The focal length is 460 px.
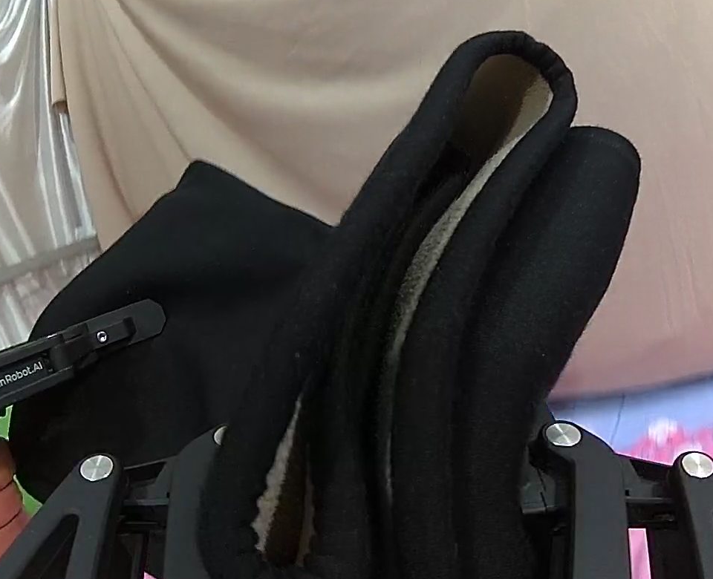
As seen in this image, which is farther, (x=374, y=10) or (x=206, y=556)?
(x=374, y=10)

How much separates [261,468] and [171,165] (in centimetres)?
77.0

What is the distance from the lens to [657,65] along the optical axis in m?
0.312

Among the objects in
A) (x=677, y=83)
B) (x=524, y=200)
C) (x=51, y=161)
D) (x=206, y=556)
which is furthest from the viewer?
(x=51, y=161)

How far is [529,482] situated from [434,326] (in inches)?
1.39

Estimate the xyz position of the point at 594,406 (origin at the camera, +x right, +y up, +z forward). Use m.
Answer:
(0.314, -0.166, 0.540)

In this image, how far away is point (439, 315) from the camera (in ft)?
0.257

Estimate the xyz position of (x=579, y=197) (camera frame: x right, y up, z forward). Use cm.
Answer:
(4.5, 1.8, 8.2)

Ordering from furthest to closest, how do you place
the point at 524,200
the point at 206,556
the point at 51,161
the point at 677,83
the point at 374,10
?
the point at 51,161 → the point at 374,10 → the point at 677,83 → the point at 524,200 → the point at 206,556

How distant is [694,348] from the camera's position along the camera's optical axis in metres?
0.444

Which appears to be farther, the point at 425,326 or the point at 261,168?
the point at 261,168

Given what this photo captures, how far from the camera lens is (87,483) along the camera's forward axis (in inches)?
2.67

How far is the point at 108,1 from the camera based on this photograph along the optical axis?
25.02 inches

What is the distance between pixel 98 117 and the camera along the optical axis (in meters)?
0.820

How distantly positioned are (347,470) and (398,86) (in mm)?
436

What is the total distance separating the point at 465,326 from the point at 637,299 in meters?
0.468

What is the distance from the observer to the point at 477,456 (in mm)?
72

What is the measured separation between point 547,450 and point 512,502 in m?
0.014

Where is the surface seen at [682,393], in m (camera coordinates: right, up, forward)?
(0.417, -0.151, 0.472)

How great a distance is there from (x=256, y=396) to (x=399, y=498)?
2.9 centimetres

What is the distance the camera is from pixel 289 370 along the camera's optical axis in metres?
0.074

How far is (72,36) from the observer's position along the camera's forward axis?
0.753m
